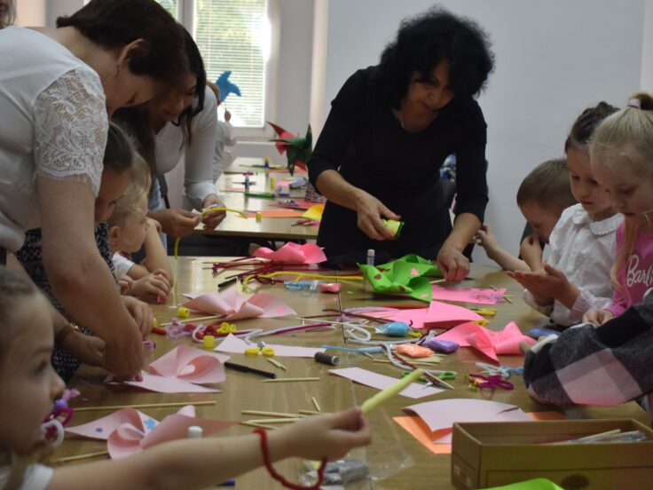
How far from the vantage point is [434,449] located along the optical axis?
57.8 inches

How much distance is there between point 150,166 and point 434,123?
3.18 feet

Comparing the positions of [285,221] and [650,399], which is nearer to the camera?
[650,399]

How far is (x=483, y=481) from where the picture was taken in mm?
1271

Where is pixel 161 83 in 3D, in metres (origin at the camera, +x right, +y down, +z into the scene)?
(-0.33, -0.33, 1.89)

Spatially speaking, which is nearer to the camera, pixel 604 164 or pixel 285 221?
pixel 604 164

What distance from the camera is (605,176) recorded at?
7.18 ft

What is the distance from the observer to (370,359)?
1992mm

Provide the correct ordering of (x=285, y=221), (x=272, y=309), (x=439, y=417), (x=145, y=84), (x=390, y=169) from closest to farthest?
(x=439, y=417) → (x=145, y=84) → (x=272, y=309) → (x=390, y=169) → (x=285, y=221)

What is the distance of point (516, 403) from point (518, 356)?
1.16ft

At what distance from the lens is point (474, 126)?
313 cm

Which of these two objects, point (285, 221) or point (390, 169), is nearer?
point (390, 169)

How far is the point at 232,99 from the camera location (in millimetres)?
8278

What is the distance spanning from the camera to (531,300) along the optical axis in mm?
2586

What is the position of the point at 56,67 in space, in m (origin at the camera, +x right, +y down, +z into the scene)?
(-0.47, -0.31, 1.64)

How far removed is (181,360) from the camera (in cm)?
186

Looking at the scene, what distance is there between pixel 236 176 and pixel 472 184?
123 inches

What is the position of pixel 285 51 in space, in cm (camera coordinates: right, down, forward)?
(-36, -168, 804)

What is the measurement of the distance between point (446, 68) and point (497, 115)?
2.76m

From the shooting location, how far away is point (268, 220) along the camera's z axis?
13.7 feet

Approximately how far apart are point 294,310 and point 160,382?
2.33ft

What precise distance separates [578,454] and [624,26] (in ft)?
15.2

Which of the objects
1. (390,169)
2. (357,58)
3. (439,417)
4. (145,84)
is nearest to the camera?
(439,417)
